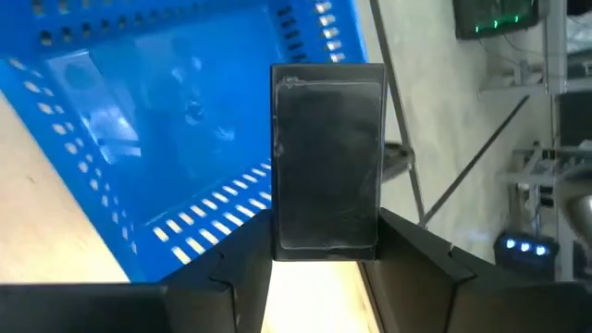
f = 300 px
The estimate for the length of the black rectangle at (327, 96) is 60 mm.
From where the picture was taken, the blue tray at (134, 75) is about 148 mm away.
Measured across, the black rectangle at (327, 96) comes to 34 mm.
The distance of the black rectangle at (327, 96) from the blue tray at (134, 75) is about 111 mm.
